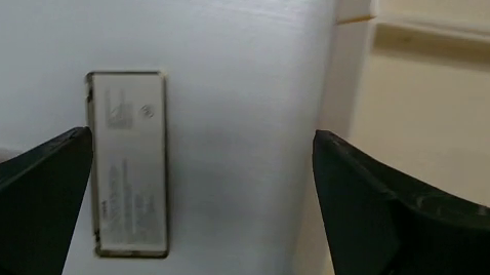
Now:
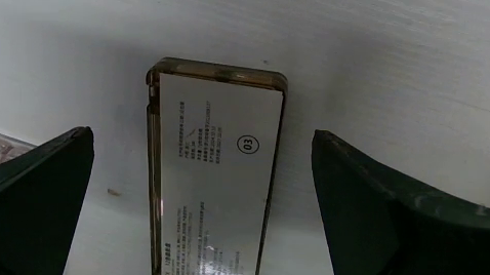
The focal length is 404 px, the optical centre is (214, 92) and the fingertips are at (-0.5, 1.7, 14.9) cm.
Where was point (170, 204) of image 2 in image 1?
[104, 167]
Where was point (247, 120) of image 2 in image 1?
[145, 95]
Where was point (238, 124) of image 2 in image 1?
[140, 99]
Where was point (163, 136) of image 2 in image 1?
[97, 116]
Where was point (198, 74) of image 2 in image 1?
[115, 71]
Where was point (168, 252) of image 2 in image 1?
[105, 209]
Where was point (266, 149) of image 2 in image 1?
[157, 113]
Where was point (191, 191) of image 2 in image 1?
[116, 153]
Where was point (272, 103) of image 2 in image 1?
[157, 82]
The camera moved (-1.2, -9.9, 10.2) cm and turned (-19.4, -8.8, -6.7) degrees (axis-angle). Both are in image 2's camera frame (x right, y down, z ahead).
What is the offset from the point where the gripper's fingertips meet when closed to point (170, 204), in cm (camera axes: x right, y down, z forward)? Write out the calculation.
Match in image 1: (104, 167)
Lens distortion: small
Without the rotation = (104, 167) rotated by (19.4, 8.8, 6.7) degrees = (169, 19)
Shift in y = 19 - 204 = -185 px
Pixels from centre = 19 - 92 = -73 px
Depth = (focal length * move down - pixels from centre * move ahead) / shift = (404 * (-9.9) - (-73) * 10.2) / (-185) = (-3999.6 - (-744.6)) / (-185) = -3255 / (-185) = 17.6 cm
Right of the camera = (x - centre x) * depth / focal length = (170 - 214) * 17.6 / 404 = -1.9 cm
Down from the camera = (y - centre y) * depth / focal length = (204 - 92) * 17.6 / 404 = 4.9 cm
Offset = (right, down, depth) - fingertips = (-1.9, 4.9, 17.6) - (-0.5, 1.7, 14.9) = (-1.4, 3.2, 2.7) cm
Would the fingertips close on that exact spot? no
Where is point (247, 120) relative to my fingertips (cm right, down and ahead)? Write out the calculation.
Match in image 1: (145, 95)
Lens distortion: small
Without the rotation = (145, 95) rotated by (19.4, 8.8, 6.7) degrees = (214, -51)
Shift in y = -51 - 120 = -171 px
Pixels from centre = -51 - 92 = -143 px
Depth = (focal length * move down - pixels from centre * move ahead) / shift = (404 * (-9.9) - (-143) * 10.2) / (-171) = (-3999.6 - (-1458.6)) / (-171) = -2541 / (-171) = 14.9 cm
Right of the camera = (x - centre x) * depth / focal length = (247 - 214) * 14.9 / 404 = 1.2 cm
Down from the camera = (y - centre y) * depth / focal length = (120 - 92) * 14.9 / 404 = 1.0 cm
Offset = (right, down, depth) - fingertips = (1.2, 1.0, 14.9) - (-0.5, 1.7, 14.9) = (1.7, -0.7, 0.0) cm
Would the fingertips close on that exact spot? yes
